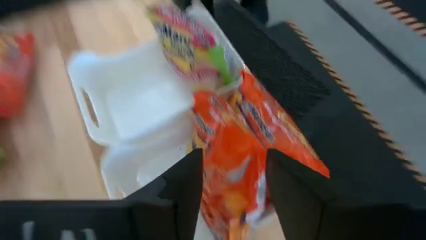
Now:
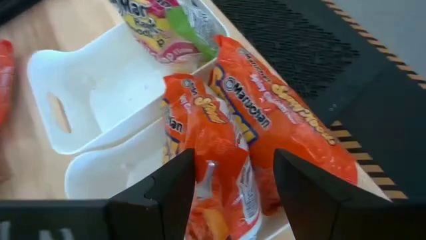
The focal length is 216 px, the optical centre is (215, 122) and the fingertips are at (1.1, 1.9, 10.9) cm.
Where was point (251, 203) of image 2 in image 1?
[263, 191]
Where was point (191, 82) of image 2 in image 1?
[215, 99]
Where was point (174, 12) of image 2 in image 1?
[215, 49]
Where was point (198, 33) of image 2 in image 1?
[226, 65]
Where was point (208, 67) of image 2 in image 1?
[230, 91]
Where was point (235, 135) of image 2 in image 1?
[254, 143]
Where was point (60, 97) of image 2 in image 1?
[88, 92]
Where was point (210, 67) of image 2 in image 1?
[231, 91]
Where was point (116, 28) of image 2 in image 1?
[146, 44]
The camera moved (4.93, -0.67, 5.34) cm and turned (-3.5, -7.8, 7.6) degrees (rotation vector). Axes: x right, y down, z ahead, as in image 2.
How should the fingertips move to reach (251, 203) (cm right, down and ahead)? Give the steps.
In image 1: (263, 191)
Lens distortion: small
Corrected for the turn = (263, 191) rotated by (3.5, 7.8, -7.6) degrees = (302, 170)
Parallax in x = 302 - 251 = 51 px
Pixels from centre = 302 - 215 = 87 px
Depth = (focal length * move right - pixels from centre * move ahead) / parallax = (216 * 4.93 - 87 * 5.34) / 51 = (1064.88 - 464.58) / 51 = 600.3 / 51 = 11.8 cm
Right of the camera = (x - centre x) * depth / focal length = (251 - 215) * 11.8 / 216 = 2.0 cm
Down from the camera = (y - centre y) * depth / focal length = (203 - 122) * 11.8 / 216 = 4.4 cm
Offset = (right, down, depth) - fingertips = (2.0, 4.4, 11.8) - (1.1, 1.9, 10.9) = (0.9, 2.5, 0.9) cm
Between the fingers? no
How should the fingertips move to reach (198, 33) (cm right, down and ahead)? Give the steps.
In image 1: (226, 65)
Lens distortion: small
Corrected for the turn = (226, 65) rotated by (3.5, 7.8, -7.6) degrees = (247, 47)
Parallax in x = 247 - 198 = 49 px
Pixels from centre = 247 - 215 = 32 px
Depth = (focal length * move right - pixels from centre * move ahead) / parallax = (216 * 4.93 - 32 * 5.34) / 49 = (1064.88 - 170.88) / 49 = 894 / 49 = 18.2 cm
Right of the camera ~ -1.5 cm
Down from the camera ~ -7.6 cm
Offset = (right, down, depth) - fingertips = (-1.5, -7.6, 18.2) - (1.1, 1.9, 10.9) = (-2.6, -9.5, 7.3) cm
Between the fingers? no
